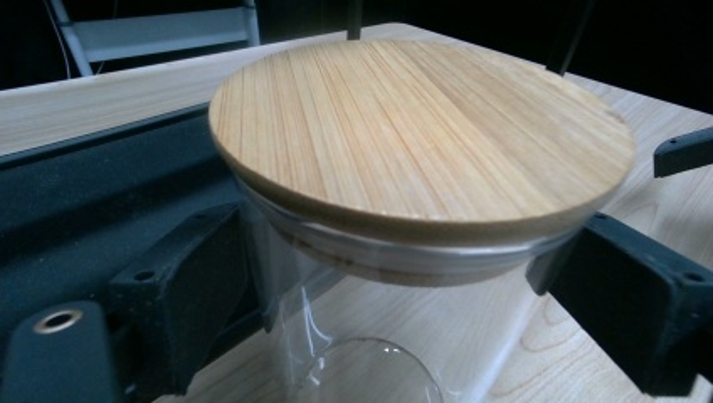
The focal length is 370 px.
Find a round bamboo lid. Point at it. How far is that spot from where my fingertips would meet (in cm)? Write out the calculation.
Where the fingertips would meet: at (389, 222), depth ~ 11.2 cm
Round bamboo lid: at (419, 143), depth ~ 4.9 cm
Forward = object depth - fingertip depth = 4.9 - 11.2 = -6.3 cm
Right of the fingertips ~ -0.2 cm
Down from the fingertips ~ -1.4 cm
Total distance = sqrt(forward**2 + right**2 + down**2) = sqrt((-6.3)**2 + (-0.2)**2 + (-1.4)**2) = 6.5 cm
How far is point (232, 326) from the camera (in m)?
0.150
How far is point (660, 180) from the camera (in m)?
0.282
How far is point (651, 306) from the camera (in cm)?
6.2
